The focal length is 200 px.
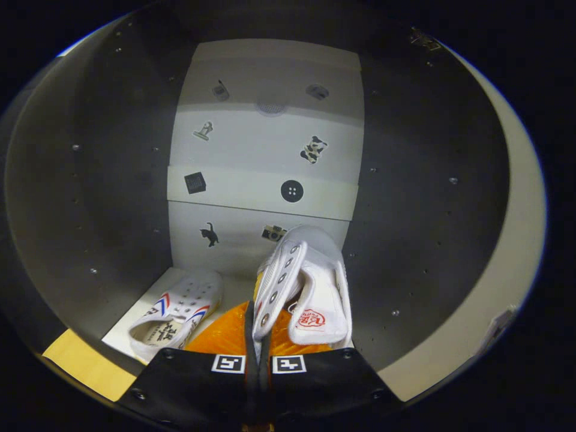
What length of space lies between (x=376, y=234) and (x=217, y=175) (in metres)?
0.278

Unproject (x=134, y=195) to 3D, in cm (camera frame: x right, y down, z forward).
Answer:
(-21.9, -3.8, 22.0)

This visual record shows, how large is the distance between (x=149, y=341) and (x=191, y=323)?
0.065 metres

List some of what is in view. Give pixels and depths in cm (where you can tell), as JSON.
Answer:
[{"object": "black cat", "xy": [210, 234], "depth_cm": 34.8}, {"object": "pale back panel", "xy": [266, 156], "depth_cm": 32.1}, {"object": "shoe cabinet", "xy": [125, 198], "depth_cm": 19.8}, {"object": "tan strip", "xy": [83, 363]}, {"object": "round black button", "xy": [291, 191], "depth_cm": 33.8}, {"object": "white canvas shoe", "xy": [314, 282]}]

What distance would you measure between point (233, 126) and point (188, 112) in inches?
3.93

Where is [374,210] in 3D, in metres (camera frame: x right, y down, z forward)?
(0.129, -0.010, 0.274)

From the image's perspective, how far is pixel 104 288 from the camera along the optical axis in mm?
149

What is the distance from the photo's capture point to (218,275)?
0.345 m

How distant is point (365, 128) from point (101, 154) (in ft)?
1.337

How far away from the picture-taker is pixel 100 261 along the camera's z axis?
14.9cm

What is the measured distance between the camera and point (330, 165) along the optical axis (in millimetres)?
332

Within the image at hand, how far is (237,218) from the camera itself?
344mm

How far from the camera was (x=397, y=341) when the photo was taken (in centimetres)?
13.7

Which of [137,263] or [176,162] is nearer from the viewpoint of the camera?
[137,263]

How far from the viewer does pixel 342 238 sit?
36.5cm

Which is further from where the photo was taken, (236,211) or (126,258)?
(236,211)

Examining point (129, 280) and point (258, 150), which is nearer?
point (129, 280)

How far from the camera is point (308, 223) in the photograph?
0.354m
